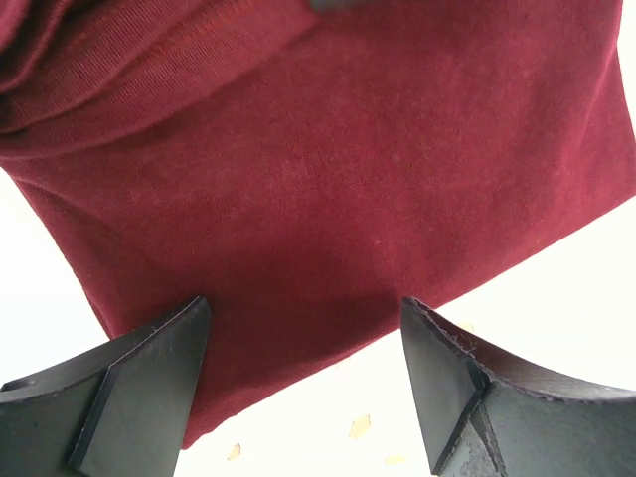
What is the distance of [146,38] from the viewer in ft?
0.327

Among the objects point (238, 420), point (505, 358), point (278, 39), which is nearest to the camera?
point (505, 358)

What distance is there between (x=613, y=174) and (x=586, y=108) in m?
0.041

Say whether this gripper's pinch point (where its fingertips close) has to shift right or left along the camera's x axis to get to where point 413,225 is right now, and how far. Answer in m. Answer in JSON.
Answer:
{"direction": "right", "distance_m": 0.044}

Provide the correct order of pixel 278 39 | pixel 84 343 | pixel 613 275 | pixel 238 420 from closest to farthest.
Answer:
pixel 278 39, pixel 84 343, pixel 238 420, pixel 613 275

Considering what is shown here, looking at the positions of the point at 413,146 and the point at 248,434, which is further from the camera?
the point at 248,434

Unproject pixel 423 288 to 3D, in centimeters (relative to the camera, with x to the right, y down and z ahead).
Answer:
(4.2, 2.0, 16.5)

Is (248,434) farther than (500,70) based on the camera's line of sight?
Yes

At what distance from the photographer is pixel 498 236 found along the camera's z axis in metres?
0.170

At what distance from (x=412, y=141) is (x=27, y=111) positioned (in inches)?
4.80

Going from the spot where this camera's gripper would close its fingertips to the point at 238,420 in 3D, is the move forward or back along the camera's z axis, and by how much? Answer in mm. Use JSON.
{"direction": "forward", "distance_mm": 25}

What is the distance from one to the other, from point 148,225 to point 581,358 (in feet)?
0.870

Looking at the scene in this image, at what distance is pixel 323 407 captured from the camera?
0.613 ft

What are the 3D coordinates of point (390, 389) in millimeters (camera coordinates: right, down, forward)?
(34, 76, 198)

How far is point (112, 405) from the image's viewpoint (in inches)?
3.12

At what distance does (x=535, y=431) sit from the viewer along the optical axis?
0.057 meters

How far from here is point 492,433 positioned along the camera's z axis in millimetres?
71

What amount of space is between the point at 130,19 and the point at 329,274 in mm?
102

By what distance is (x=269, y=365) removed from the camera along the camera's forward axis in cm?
15.5

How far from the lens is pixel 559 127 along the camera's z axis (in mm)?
162

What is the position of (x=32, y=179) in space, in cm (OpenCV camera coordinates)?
(-8.8, -1.9, 11.5)

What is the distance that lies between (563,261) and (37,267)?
0.247 meters

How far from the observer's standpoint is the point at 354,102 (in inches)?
5.40

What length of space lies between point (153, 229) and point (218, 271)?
0.027 m

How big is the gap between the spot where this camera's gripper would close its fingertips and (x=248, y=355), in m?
0.029

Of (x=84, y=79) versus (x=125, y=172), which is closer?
(x=84, y=79)

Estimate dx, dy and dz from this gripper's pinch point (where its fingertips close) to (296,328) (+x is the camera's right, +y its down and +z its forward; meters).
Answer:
(-0.003, 0.010, 0.006)
